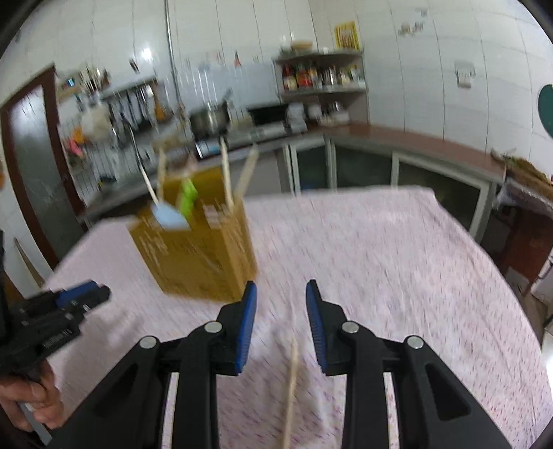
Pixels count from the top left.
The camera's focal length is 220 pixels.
how far away is pixel x=180, y=197 from the camera in this shot
Its depth is about 11.5 inches.

how far away is pixel x=206, y=300 from the camera in this shot
Its depth is about 11.7 inches.

how far away is pixel x=333, y=282 from the camera in this shot
Its depth is about 11.8 inches.

how far away is pixel x=229, y=91 from the camera in this shot
Its depth is about 55.9 inches.

